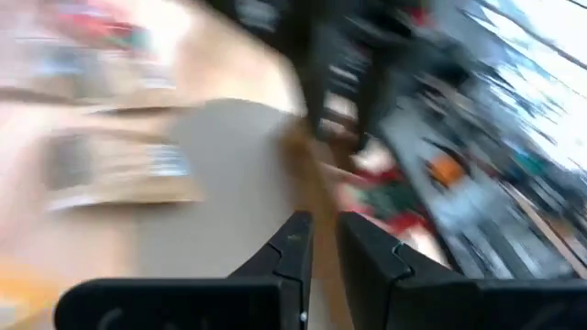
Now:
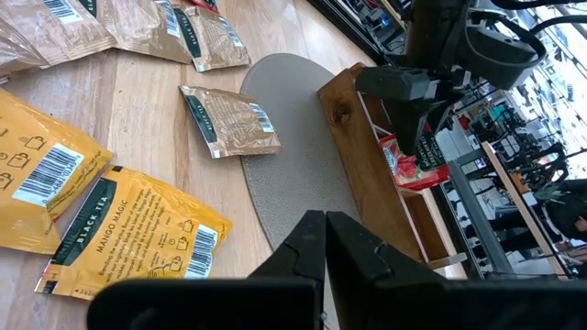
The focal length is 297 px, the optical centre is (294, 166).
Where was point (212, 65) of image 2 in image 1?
[121, 109]
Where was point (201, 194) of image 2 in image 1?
[50, 254]
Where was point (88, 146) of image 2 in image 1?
out of view
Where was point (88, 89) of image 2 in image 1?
out of view
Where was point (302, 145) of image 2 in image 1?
[240, 193]
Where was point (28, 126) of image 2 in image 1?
out of view
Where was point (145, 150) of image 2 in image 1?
out of view
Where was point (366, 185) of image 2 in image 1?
[325, 237]
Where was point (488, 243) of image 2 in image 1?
hidden
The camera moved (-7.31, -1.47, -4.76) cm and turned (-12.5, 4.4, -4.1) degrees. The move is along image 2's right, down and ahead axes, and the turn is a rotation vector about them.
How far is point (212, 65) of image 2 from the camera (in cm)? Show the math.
Same point in image 1: (121, 109)
Lens distortion: small
Without the rotation = (121, 109) rotated by (12.5, -4.4, 4.1) degrees = (81, 17)
Shift in x = 81 − 212 = -131 px
Pixels from centre = 81 − 294 = -213 px
Depth = (focal length × move right − pixels from centre × move ahead) ÷ shift = (297 × (-7.31) − (-213) × (-4.76)) ÷ (-131) = (-2171.07 − 1013.88) ÷ (-131) = -3184.95 ÷ (-131) = 24.3 cm
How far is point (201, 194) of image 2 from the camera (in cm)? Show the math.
Same point in image 1: (50, 254)
Lens distortion: small
Without the rotation = (50, 254) rotated by (12.5, -4.4, 4.1) degrees = (15, 172)
Shift in x = 15 − 201 = -186 px
Pixels from centre = 15 − 294 = -279 px
Depth = (focal length × move right − pixels from centre × move ahead) ÷ shift = (297 × (-7.31) − (-279) × (-4.76)) ÷ (-186) = (-2171.07 − 1328.04) ÷ (-186) = -3499.11 ÷ (-186) = 18.8 cm
